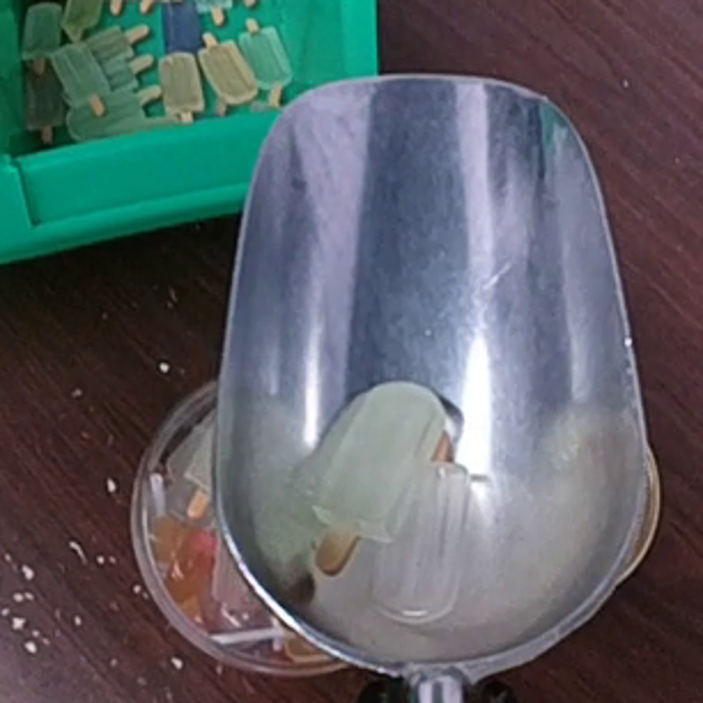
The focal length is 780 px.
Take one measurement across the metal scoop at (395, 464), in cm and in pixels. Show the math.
Actual size ≈ 5.7 cm
Endpoints: (217, 464), (644, 464)
Size in pixels = 644 - 217 = 427 px
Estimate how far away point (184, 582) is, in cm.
18.3
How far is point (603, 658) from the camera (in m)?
0.249
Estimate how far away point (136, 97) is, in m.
0.251
